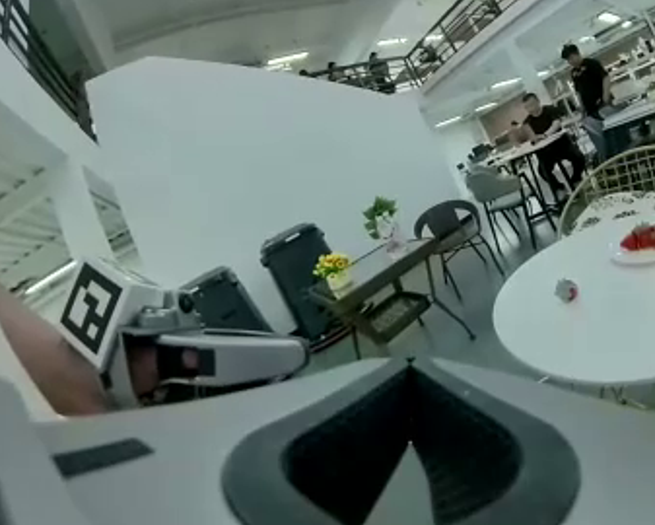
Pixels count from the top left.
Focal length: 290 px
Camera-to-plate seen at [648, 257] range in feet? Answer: 1.0 ft
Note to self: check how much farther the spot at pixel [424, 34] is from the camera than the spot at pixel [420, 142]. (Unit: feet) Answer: 3.0 ft
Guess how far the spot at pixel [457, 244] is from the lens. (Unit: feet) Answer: 7.3 ft
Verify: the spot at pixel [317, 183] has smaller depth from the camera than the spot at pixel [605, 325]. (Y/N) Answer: N
